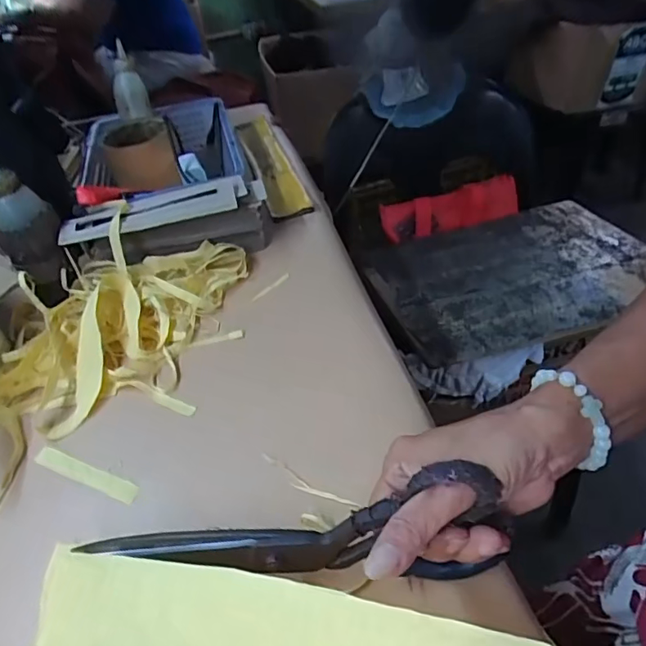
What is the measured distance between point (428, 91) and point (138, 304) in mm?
658

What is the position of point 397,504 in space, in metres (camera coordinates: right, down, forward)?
(0.037, 0.089, 0.250)

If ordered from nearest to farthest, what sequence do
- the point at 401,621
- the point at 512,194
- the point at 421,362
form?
1. the point at 401,621
2. the point at 421,362
3. the point at 512,194

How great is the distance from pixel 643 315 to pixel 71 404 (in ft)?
1.300

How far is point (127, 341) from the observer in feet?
1.411

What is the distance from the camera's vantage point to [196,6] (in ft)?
6.405

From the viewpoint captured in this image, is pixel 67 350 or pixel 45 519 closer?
pixel 45 519

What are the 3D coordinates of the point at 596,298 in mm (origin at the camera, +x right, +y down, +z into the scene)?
(339, -30, 634)

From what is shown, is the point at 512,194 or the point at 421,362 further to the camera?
the point at 512,194

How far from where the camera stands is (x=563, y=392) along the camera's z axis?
259 millimetres

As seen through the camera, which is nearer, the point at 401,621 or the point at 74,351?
the point at 401,621

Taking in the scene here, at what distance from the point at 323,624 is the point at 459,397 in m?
0.425

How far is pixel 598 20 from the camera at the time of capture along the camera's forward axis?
1415 mm

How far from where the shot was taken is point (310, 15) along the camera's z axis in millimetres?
1673

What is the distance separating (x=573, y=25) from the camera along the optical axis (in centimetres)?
137.5

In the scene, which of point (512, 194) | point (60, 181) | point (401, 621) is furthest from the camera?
point (512, 194)

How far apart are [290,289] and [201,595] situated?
0.894 ft

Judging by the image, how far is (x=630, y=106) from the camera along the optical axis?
1.634 m

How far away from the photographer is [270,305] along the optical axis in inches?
18.21

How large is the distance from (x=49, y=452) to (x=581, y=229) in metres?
0.753

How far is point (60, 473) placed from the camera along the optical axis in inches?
14.04

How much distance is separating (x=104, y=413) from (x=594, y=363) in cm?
33.4

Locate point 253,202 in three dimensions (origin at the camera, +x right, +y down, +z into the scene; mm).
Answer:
(-65, -114, 483)
